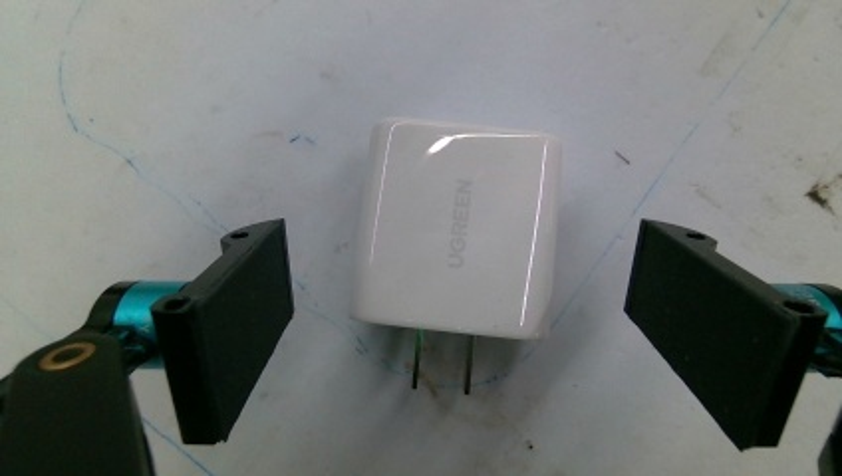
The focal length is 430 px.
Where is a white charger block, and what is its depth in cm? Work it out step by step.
Location: (459, 205)
Opposite edges: (448, 330), (469, 126)
Apparent span = √((469 - 448)² + (330 - 126)²) = 205 px
Physical span ≈ 4.6 cm
Depth = focal length × physical span / apparent span = 430 × 4.6 / 205 = 9.6 cm
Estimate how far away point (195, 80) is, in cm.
13.2
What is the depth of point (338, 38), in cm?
13.3
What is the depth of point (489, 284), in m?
0.10
